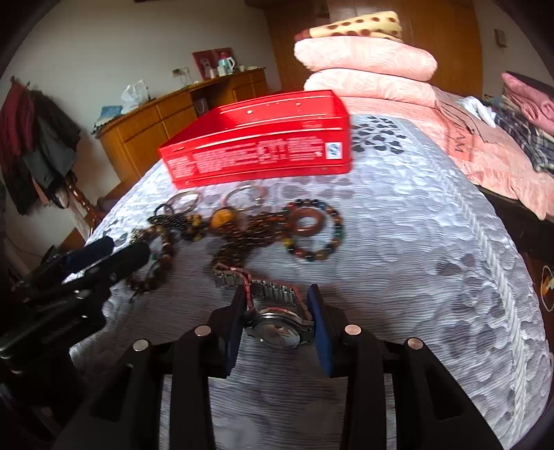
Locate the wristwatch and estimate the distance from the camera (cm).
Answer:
[277, 329], 9.7 cm

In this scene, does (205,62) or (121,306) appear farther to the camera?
(205,62)

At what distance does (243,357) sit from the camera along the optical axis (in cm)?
11.1

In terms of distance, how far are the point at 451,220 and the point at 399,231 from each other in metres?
0.06

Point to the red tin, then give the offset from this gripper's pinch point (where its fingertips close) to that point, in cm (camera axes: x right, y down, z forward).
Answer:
(256, 152), offset (-2.4, -13.0, 9.7)

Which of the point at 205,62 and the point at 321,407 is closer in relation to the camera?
the point at 321,407

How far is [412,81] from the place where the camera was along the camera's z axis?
60.3 centimetres

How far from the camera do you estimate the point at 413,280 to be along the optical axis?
0.403ft

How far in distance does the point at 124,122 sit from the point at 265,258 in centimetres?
165.1

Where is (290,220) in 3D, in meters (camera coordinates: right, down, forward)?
(0.011, -0.013, 0.183)

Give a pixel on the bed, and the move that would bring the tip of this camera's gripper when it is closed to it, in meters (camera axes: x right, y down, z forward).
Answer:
(398, 242), offset (0.094, -0.031, 0.020)

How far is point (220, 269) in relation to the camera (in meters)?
0.15

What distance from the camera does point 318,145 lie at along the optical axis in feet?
0.69

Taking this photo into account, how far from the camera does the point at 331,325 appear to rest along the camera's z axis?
8.0cm

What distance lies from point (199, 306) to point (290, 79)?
14.311 ft

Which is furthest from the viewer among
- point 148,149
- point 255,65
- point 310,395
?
point 255,65

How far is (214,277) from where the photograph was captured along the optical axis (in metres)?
0.15

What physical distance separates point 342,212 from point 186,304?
15.2 cm

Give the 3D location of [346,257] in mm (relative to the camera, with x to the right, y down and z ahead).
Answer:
(51, 16, 151)

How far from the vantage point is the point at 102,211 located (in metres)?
1.21
